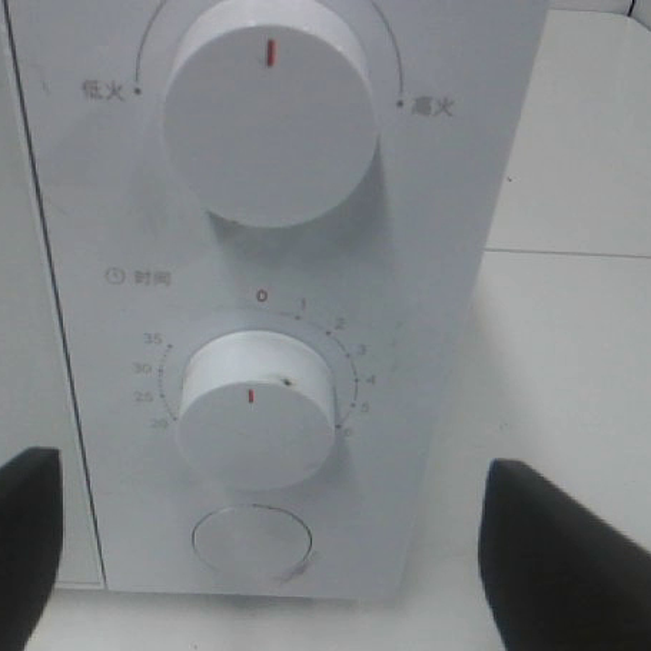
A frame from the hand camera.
The round button within 7 centimetres of the fingers' ends?
[A] No
[B] Yes
Answer:
A
Need to align with the power knob at (269, 108): what's my horizontal and vertical correction?
[A] left: 0 centimetres and down: 6 centimetres
[B] left: 0 centimetres and up: 6 centimetres
Answer:
B
how far do the fingers have to go forward to get to the power knob at (269, 108)
Give it in cm. A rough figure will do.
Answer:
2 centimetres
The distance from the gripper fingertips to the timer knob at (255, 407) is what?
[A] 25 centimetres
[B] 7 centimetres
[C] 4 centimetres
[D] 14 centimetres
Answer:
C
